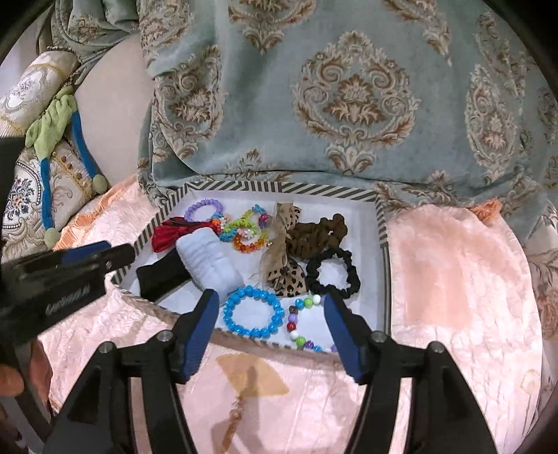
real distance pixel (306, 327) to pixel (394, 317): 10 cm
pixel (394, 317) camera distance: 19 cm
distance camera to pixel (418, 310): 18 cm
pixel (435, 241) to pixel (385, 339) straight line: 26 cm
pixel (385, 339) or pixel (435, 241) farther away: Pixel (435, 241)
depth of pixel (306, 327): 20 cm
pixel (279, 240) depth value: 25 cm
